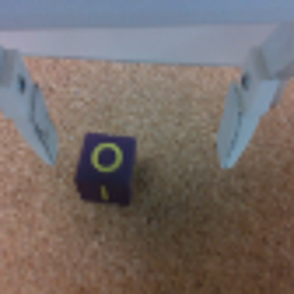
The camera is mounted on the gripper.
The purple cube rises 3.4 centimeters from the table.
